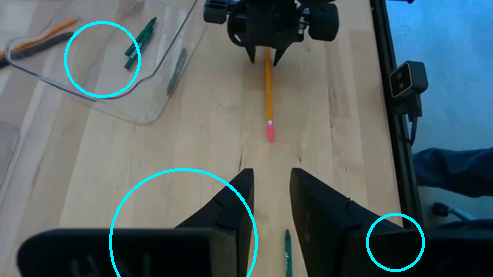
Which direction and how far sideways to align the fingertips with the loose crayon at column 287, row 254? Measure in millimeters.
right 41
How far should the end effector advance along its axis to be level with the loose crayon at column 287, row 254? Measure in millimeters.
162
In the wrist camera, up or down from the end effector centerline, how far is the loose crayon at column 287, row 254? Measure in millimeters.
down 197
